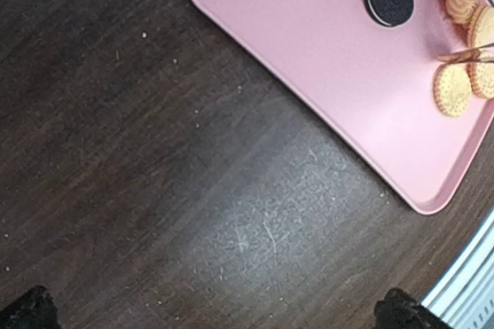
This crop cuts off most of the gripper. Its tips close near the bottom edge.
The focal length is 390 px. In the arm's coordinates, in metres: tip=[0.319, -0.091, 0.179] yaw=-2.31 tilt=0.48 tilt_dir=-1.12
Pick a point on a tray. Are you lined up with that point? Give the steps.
Tray: at (365, 75)
Where the gripper would land: (169, 195)
Offset right in the picture: about 0.154 m
Offset up in the picture: about 0.091 m
Picture right, in the arm's axes = (cos(yaw), sin(yaw)) = (cos(-2.31), sin(-2.31)) = (-0.674, -0.739)
Picture up, in the arm's axes = (-sin(yaw), cos(yaw)) = (0.739, -0.674)
Move = offset right * picture right + offset up * picture up = 0.154 * (-0.674, -0.739) + 0.091 * (0.739, -0.674) = (-0.037, -0.175) m
New position = tip + move = (0.319, -0.091) + (-0.037, -0.175) = (0.282, -0.266) m
Length of the move = sqrt((-0.037)^2 + (-0.175)^2) = 0.179 m
Lined up (within 0.02 m)? 0.179 >= 0.02, so no
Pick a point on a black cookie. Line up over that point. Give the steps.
Black cookie: at (390, 1)
Where the gripper would land: (169, 195)
Offset right in the picture: about 0.175 m
Offset up in the picture: about 0.151 m
Picture right, in the arm's axes = (cos(yaw), sin(yaw)) = (cos(-2.31), sin(-2.31)) = (-0.674, -0.739)
Picture up, in the arm's axes = (-sin(yaw), cos(yaw)) = (0.739, -0.674)
Move = offset right * picture right + offset up * picture up = 0.175 * (-0.674, -0.739) + 0.151 * (0.739, -0.674) = (-0.006, -0.231) m
New position = tip + move = (0.319, -0.091) + (-0.006, -0.231) = (0.313, -0.322) m
Length of the move = sqrt((-0.006)^2 + (-0.231)^2) = 0.231 m
Lined up already (within 0.02 m)? 0.231 >= 0.02, so no
